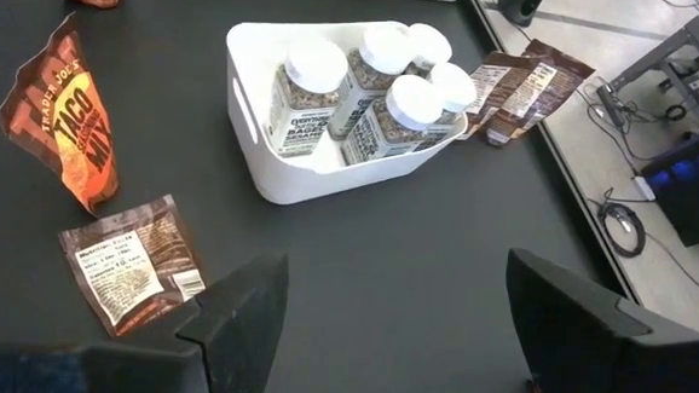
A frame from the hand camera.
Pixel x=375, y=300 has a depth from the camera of 34.0cm.
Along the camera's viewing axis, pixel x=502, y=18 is 233.6cm out.
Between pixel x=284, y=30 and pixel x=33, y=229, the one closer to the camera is pixel x=33, y=229.
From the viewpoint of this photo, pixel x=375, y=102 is 32.5cm away.
